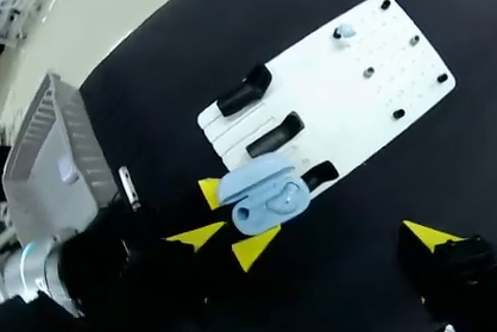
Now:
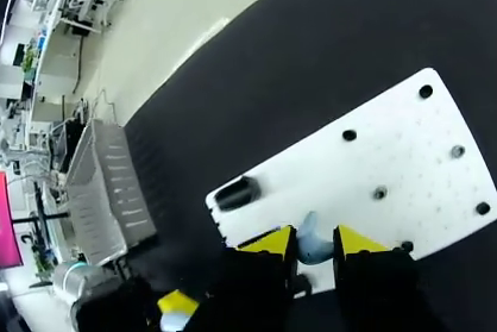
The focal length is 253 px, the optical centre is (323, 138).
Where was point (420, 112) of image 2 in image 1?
[383, 18]
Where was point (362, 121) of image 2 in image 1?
[343, 25]
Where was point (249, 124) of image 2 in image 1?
[243, 39]
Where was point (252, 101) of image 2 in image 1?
[245, 22]
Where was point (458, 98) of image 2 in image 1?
[407, 9]
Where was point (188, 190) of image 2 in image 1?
[171, 122]
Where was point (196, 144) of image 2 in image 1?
[181, 71]
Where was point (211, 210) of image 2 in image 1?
[204, 128]
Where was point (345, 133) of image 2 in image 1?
[333, 33]
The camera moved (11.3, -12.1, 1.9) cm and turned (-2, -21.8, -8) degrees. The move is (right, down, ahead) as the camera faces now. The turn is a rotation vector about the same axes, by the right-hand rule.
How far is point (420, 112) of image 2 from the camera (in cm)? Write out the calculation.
Match in image 1: (383, 18)
Lens distortion: too large to triangulate
Estimated depth ≈ 21.4 cm
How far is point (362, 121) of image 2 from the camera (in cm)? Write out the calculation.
Match in image 1: (343, 25)
Lens distortion: too large to triangulate
Estimated depth ≈ 23.2 cm
